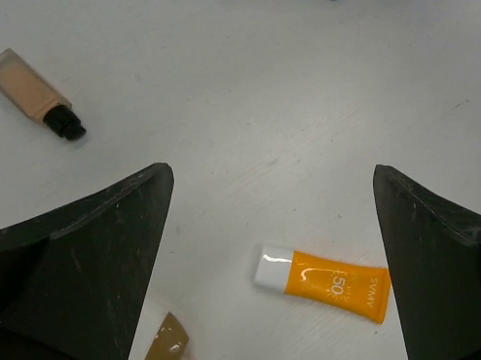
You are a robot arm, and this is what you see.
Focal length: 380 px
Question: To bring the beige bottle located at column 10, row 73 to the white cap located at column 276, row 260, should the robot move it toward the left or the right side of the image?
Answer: right

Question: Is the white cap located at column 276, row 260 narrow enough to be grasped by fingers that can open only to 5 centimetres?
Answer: Yes

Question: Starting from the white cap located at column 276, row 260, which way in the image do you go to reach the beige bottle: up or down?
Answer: up

